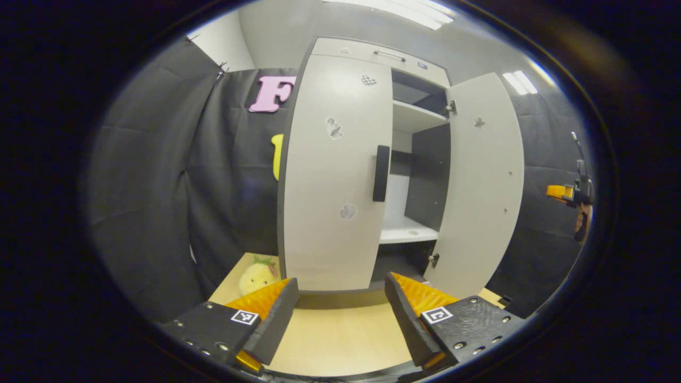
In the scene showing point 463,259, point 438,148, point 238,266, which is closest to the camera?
point 463,259

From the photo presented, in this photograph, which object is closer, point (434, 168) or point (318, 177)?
point (318, 177)

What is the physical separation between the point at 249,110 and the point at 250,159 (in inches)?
14.27

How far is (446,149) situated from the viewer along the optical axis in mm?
506

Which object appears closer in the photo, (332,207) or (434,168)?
(332,207)

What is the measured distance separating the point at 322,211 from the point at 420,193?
462mm

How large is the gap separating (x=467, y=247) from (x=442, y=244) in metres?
0.114

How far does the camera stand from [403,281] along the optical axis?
124 millimetres

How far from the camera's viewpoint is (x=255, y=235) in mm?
937

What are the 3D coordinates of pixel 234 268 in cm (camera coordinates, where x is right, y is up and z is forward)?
(-55.8, -45.5, 69.9)

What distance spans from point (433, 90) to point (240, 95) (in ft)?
3.569

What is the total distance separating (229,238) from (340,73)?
1.123 metres

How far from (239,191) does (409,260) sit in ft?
3.246

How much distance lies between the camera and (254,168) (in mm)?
874

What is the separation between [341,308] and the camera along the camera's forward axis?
0.533m

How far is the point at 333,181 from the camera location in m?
0.412

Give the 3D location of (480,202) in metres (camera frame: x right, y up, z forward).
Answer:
(0.397, -0.031, 0.356)

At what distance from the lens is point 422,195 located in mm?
653

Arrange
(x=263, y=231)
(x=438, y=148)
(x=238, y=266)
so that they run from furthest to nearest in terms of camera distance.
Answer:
(x=263, y=231) → (x=238, y=266) → (x=438, y=148)

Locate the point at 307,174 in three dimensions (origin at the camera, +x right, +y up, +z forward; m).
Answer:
(-0.076, 0.051, 0.400)

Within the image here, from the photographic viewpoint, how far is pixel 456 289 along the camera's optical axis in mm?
361

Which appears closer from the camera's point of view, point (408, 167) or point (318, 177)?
point (318, 177)

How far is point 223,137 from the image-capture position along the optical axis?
788mm
